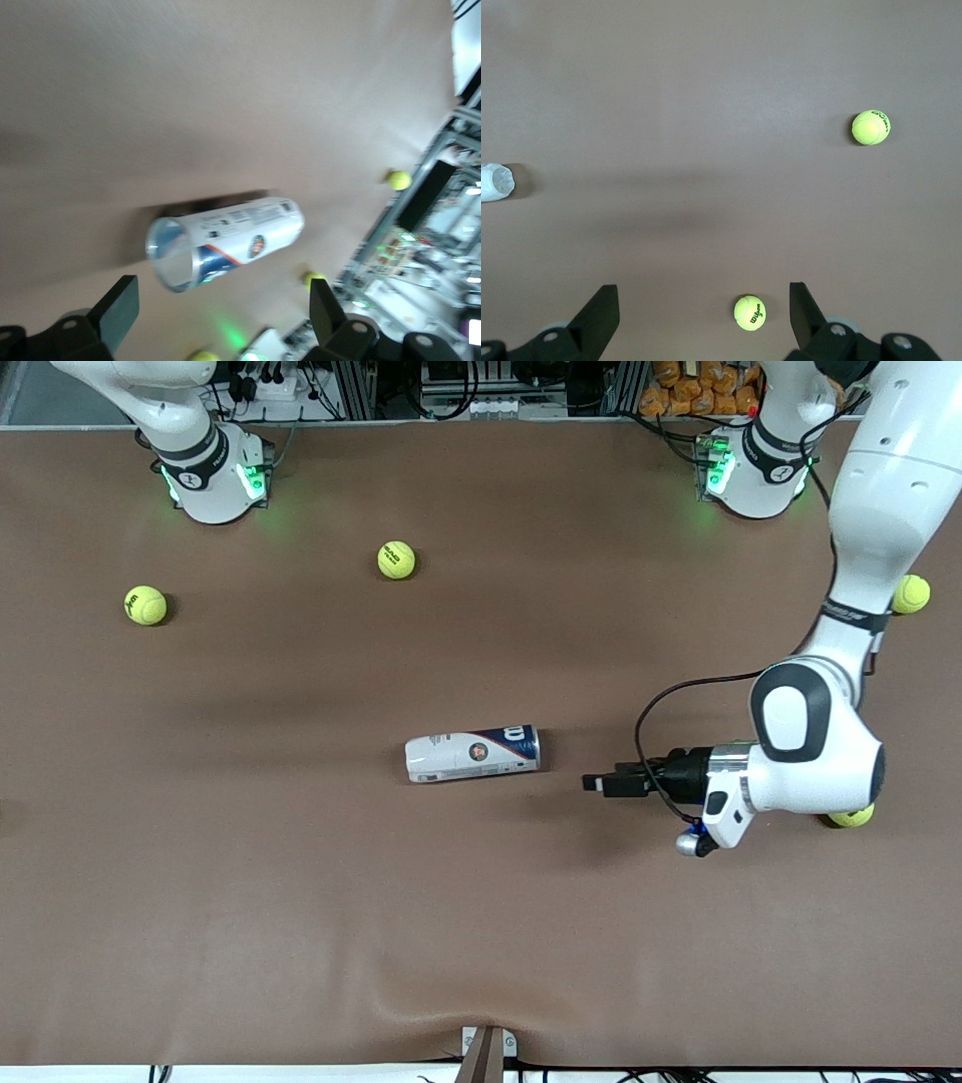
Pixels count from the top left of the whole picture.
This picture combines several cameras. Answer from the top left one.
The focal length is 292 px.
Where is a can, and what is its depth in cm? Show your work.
Location: (224, 241)
Opposite edges: (214, 209), (237, 266)
Size in the image = √((237 - 214)² + (266 - 209)²) = 61 px
True size ≈ 6.5 cm
Distance = focal length × true size / size in the image = 292 × 6.5 / 61 = 31.1 cm
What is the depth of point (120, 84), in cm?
20.5
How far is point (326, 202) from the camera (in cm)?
67.7
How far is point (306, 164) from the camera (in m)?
0.49
